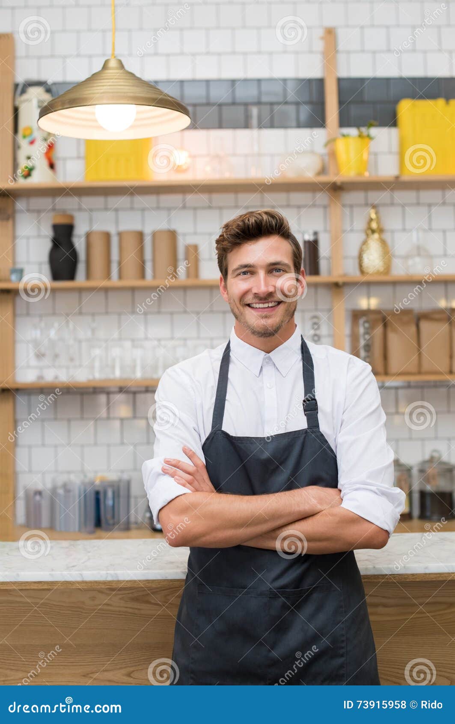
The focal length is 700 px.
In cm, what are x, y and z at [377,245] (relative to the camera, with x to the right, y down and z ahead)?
(79, -61, 368)

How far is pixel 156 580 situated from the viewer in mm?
1830

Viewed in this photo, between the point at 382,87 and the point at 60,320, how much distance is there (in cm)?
220

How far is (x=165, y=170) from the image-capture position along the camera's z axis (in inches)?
150

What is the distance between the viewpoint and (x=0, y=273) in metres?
3.79

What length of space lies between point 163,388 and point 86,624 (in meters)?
0.65

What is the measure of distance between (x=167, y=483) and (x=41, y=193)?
8.53 ft

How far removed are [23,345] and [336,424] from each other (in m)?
2.58

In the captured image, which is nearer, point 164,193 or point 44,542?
point 44,542

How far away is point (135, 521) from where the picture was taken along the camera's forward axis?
147 inches

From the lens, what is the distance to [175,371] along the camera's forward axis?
1815mm

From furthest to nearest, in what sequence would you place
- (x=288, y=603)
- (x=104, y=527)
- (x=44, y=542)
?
1. (x=104, y=527)
2. (x=44, y=542)
3. (x=288, y=603)

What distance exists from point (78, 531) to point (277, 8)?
301 cm

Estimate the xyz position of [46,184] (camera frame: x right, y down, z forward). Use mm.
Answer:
(-934, -913, 3613)

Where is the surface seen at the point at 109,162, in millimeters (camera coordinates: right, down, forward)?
(-622, -1052, 3691)

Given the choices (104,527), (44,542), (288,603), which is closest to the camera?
(288,603)

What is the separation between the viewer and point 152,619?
185 cm

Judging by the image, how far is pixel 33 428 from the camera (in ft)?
12.7

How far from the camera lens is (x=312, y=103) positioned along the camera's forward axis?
3877 millimetres

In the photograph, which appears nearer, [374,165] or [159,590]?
[159,590]

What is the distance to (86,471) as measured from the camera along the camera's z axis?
3863 millimetres

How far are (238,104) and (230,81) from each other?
0.44 feet
